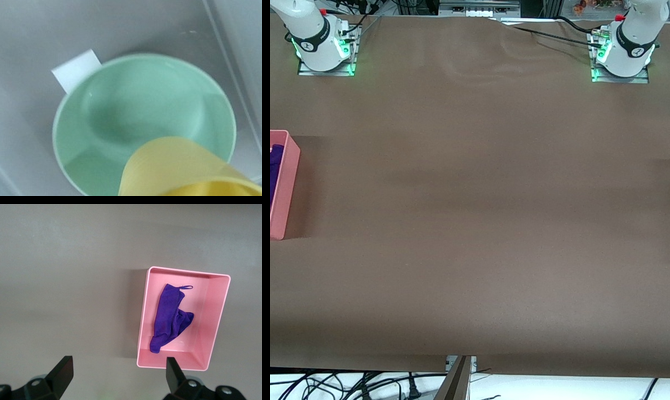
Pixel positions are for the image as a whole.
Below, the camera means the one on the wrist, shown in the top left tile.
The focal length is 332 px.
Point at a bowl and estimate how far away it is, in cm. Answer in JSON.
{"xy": [135, 119], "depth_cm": 25.2}
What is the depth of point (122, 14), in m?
0.221
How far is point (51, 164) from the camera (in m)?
0.267
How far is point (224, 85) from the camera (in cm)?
24.6
